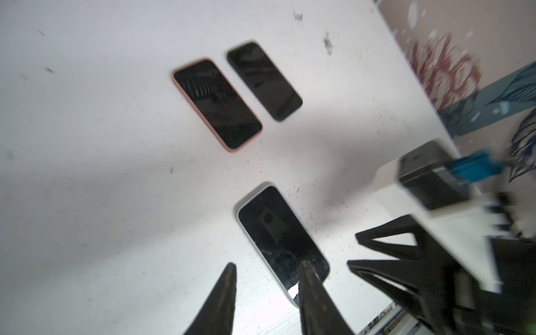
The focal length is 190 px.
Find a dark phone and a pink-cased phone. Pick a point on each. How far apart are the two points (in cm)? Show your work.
Dark phone: pixel (264, 81), depth ≈ 33.9 cm
Pink-cased phone: pixel (217, 104), depth ≈ 29.2 cm
Offset in the image plane ≈ 8.9 cm
Depth offset = 33.9 - 29.2 = 4.7 cm
Total distance = √(offset in the image plane² + depth offset²) = √(8.9² + 4.7²) = 10.1 cm
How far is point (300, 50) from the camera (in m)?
0.412
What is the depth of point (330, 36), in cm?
46.5
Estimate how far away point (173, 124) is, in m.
0.270
